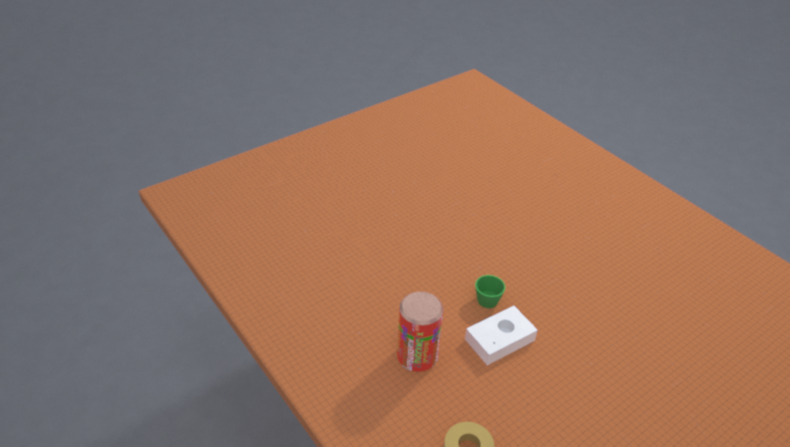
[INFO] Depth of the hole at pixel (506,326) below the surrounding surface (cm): 2.2
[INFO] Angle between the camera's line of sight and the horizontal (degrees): 41
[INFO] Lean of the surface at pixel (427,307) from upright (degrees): 90
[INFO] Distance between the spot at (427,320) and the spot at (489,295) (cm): 19.2
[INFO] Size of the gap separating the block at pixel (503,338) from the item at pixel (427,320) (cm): 5.5
